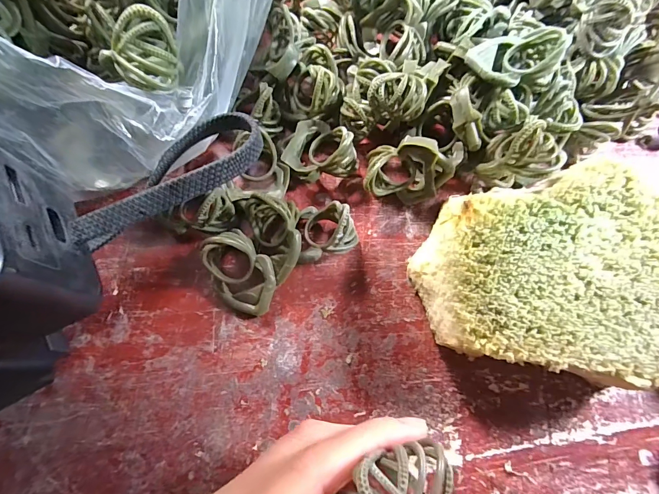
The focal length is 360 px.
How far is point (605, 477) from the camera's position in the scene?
164 mm

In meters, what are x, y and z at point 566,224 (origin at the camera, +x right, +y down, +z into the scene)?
(0.102, -0.010, 0.153)

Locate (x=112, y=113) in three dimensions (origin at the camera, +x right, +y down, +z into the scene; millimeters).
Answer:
(-77, -48, 127)

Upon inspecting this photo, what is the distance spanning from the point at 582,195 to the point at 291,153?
139mm

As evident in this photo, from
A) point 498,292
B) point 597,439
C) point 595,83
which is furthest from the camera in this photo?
point 595,83

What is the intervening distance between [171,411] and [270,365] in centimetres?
4.9

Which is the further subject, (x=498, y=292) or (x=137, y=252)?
(x=137, y=252)

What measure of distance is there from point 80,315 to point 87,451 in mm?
80

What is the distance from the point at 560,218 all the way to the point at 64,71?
0.19 m

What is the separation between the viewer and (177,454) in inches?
6.26

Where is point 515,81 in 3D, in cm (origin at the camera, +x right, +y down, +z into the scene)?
(9.1, -8.1, 17.4)

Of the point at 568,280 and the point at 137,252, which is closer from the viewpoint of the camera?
the point at 568,280

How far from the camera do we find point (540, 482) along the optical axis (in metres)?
0.16

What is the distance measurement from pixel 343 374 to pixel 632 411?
0.14 meters

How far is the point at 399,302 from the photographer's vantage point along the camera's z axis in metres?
0.18

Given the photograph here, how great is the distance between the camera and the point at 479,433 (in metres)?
0.17

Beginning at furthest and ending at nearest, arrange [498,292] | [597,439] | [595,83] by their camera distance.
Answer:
[595,83] > [597,439] > [498,292]

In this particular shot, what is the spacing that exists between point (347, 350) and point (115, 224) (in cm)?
11.5

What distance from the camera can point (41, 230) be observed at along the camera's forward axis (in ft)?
0.35

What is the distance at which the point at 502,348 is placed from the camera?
0.14m

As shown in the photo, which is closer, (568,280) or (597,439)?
(568,280)

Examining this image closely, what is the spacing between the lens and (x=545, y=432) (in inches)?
6.63

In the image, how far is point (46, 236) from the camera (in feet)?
0.35
